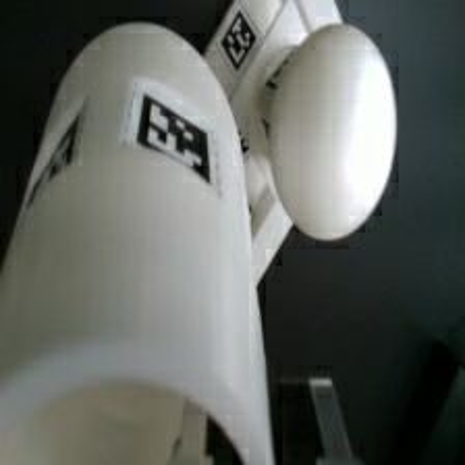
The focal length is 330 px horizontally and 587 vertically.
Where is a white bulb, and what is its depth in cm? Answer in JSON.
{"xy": [333, 115], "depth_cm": 14.0}
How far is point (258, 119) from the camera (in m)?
0.211
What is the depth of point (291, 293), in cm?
32.8
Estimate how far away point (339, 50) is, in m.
0.142
